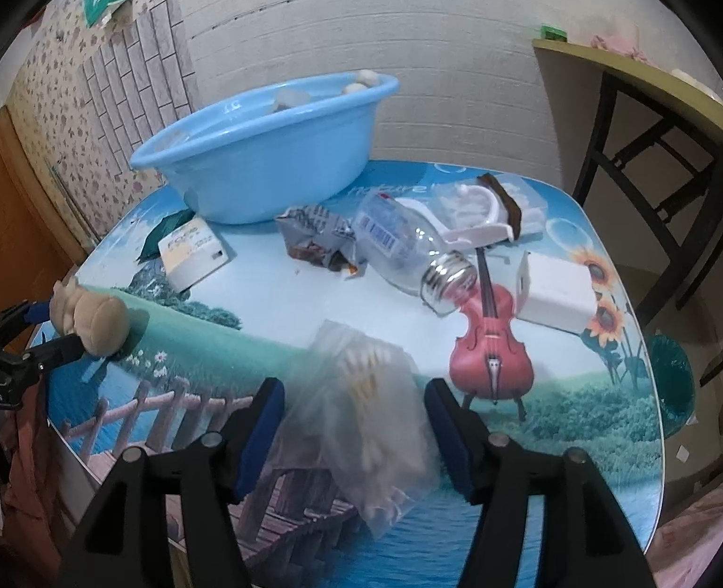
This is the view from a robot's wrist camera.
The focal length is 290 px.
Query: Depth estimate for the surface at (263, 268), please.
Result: 191 mm
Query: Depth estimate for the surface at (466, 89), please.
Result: 537 mm
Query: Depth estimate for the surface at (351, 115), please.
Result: 170 mm
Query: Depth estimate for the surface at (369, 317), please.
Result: 157 mm
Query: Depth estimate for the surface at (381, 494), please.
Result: 96 mm
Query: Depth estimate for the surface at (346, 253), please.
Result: 168 mm
